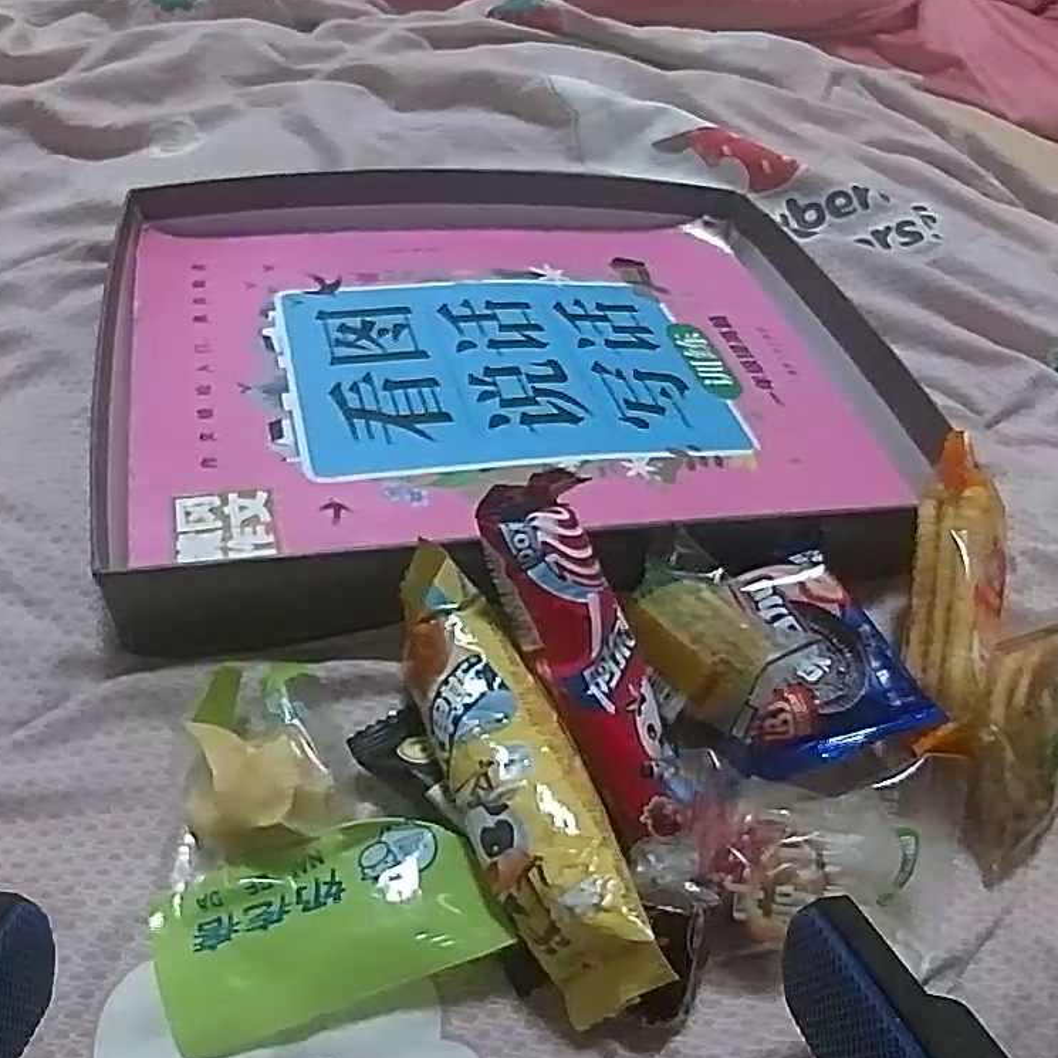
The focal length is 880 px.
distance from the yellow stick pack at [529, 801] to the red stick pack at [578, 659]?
3.9 cm

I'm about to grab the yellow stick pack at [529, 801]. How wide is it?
3.1 cm

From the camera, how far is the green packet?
18.5 cm

